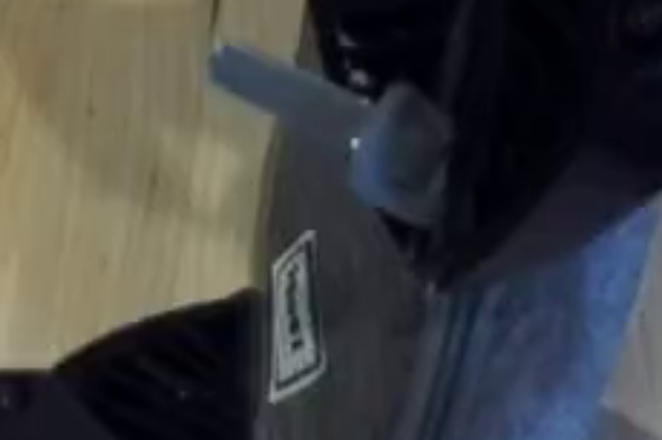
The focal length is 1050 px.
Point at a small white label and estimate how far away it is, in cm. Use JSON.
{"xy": [297, 352], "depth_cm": 24.0}
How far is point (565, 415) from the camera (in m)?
0.212
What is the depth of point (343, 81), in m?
0.176
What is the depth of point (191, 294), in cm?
30.4
